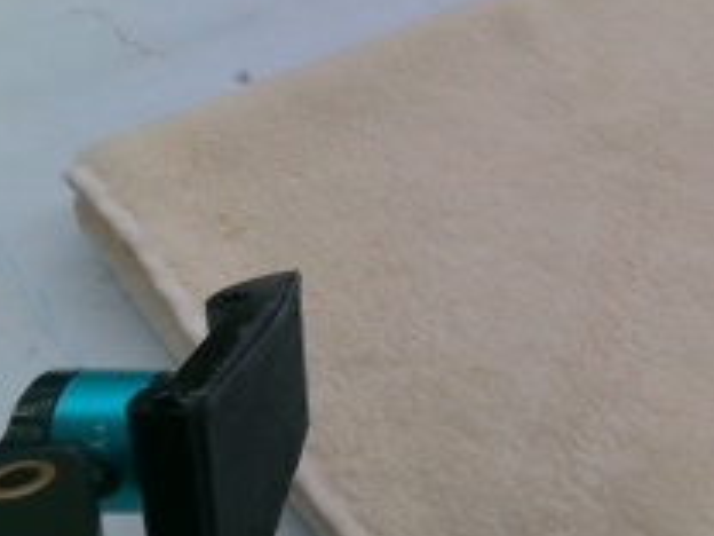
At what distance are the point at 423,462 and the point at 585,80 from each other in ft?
0.504

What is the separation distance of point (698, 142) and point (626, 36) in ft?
0.178

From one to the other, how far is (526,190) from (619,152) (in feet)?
0.122

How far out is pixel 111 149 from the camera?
216mm

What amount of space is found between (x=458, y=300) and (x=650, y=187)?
0.078 m

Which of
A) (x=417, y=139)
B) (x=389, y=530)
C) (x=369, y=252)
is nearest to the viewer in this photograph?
(x=389, y=530)

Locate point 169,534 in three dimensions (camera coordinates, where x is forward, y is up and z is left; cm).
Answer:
(7.2, -2.5, 1.7)

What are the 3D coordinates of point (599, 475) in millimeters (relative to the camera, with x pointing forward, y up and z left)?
(164, -48, -56)

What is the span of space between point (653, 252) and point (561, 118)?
6.0 centimetres

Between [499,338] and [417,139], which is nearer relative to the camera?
[499,338]

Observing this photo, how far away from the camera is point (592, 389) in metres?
0.179

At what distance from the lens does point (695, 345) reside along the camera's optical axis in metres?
0.187

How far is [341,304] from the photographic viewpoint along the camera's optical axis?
19.5 centimetres

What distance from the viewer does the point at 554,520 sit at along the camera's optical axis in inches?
6.21

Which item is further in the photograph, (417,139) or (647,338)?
(417,139)

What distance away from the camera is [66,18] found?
0.272 metres

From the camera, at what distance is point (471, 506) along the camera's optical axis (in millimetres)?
160

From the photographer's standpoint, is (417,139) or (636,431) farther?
(417,139)

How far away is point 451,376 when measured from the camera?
0.594 ft

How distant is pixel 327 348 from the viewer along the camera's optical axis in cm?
18.6

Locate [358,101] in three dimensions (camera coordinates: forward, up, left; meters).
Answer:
(0.244, 0.054, -0.001)

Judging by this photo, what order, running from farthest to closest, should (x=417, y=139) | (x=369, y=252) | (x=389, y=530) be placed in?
1. (x=417, y=139)
2. (x=369, y=252)
3. (x=389, y=530)

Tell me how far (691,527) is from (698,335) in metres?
0.055
